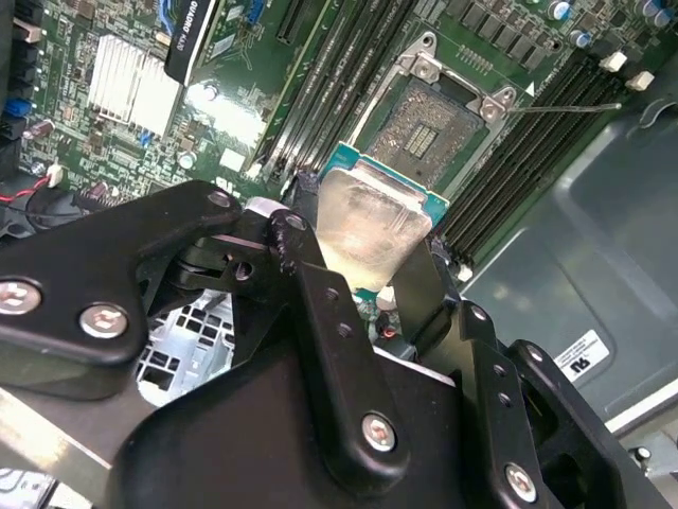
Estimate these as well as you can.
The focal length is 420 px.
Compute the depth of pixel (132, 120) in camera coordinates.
0.243 m

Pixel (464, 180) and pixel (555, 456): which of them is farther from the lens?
Pixel (464, 180)

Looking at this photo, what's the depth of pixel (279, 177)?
0.265 m

